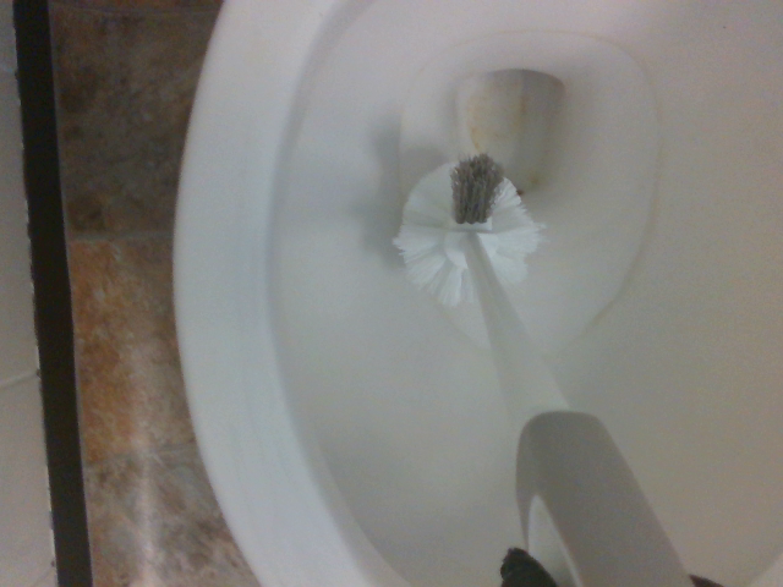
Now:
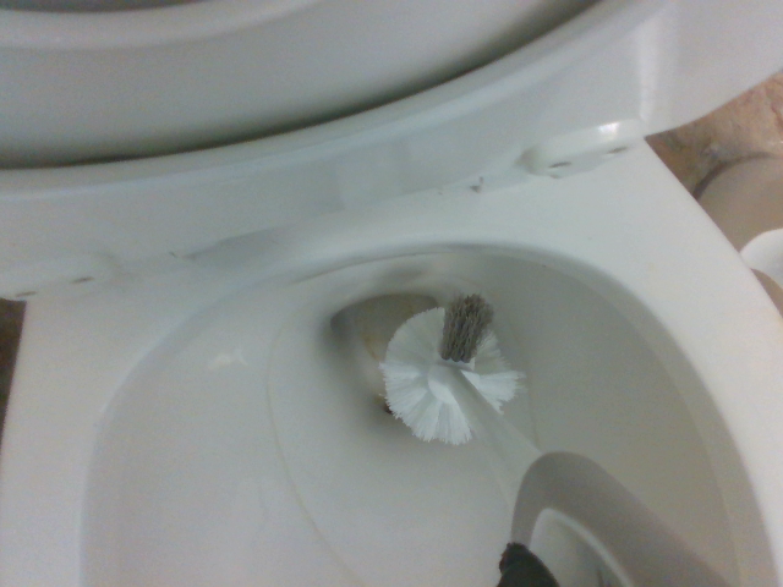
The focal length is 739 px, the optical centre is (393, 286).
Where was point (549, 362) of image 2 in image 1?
[706, 121]
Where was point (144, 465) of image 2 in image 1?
[327, 99]
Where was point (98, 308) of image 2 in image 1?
out of view
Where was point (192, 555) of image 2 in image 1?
[334, 225]
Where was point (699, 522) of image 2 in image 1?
out of view
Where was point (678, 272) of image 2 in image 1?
out of view
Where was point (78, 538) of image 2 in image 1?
[287, 114]
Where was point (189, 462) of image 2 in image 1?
[346, 135]
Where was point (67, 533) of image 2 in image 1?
[280, 104]
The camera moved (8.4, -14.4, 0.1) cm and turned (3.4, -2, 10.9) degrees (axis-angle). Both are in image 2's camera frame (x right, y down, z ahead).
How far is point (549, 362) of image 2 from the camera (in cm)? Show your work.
In image 1: (706, 121)
Lens distortion: small
Corrected for the turn = (706, 121) rotated by (-3.4, 2, -10.9) degrees = (699, 106)
Shift in y = 106 − 362 = -256 px
Pixels from centre = 106 − 286 = -180 px
Depth = (focal length × move down − pixels from centre × move ahead) / shift = (739 × (-14.4) − (-180) × 0.1) / (-256) = (-10641.6 − (-18)) / (-256) = -10623.6 / (-256) = 41.5 cm
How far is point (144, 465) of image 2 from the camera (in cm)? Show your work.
In image 1: (327, 99)
Lens distortion: small
Corrected for the turn = (327, 99) rotated by (-3.4, 2, -10.9) degrees = (324, 158)
Shift in y = 158 − 465 = -307 px
Pixels from centre = 158 − 286 = -128 px
Depth = (focal length × move down − pixels from centre × move ahead) / shift = (739 × (-14.4) − (-128) × 0.1) / (-307) = (-10641.6 − (-12.8)) / (-307) = -10628.8 / (-307) = 34.6 cm
